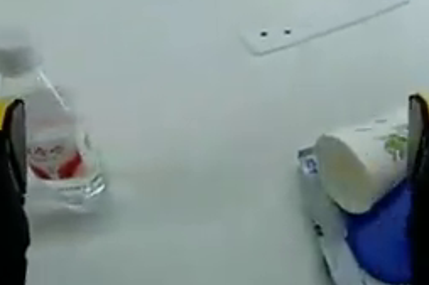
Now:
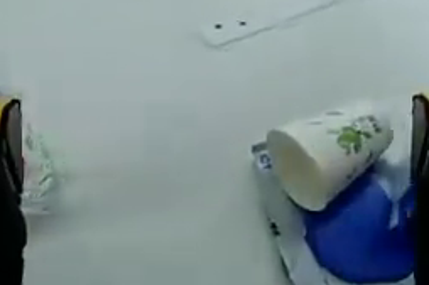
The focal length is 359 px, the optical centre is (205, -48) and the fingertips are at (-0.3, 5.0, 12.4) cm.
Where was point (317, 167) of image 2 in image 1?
[367, 172]
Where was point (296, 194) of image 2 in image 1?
[341, 198]
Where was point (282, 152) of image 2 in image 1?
[332, 157]
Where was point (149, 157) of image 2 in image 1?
[195, 159]
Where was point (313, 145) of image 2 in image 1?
[363, 151]
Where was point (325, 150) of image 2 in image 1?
[374, 156]
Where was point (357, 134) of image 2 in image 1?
[401, 141]
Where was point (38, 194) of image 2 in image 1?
[89, 192]
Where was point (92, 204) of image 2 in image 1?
[135, 204]
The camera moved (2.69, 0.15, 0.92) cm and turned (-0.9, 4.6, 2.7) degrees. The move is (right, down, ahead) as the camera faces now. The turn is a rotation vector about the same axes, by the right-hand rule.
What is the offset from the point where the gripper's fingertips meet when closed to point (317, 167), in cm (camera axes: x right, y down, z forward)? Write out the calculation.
In image 1: (367, 172)
Lens distortion: too large to triangulate
Estimated depth: about 19.3 cm
Right of the camera: about 7.2 cm
Down from the camera: about 13.9 cm
Offset = (right, down, depth) - fingertips = (7.2, 13.9, 19.3) - (-0.3, 5.0, 12.4) = (7.5, 8.9, 6.9) cm
Is that point where the fingertips would close? no
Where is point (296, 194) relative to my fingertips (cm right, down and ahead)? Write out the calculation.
In image 1: (341, 198)
Lens distortion: too large to triangulate
Estimated depth: about 21.6 cm
Right of the camera: about 6.7 cm
Down from the camera: about 18.0 cm
Offset = (right, down, depth) - fingertips = (6.7, 18.0, 21.6) - (-0.3, 5.0, 12.4) = (7.0, 13.0, 9.2) cm
Is that point where the fingertips would close? no
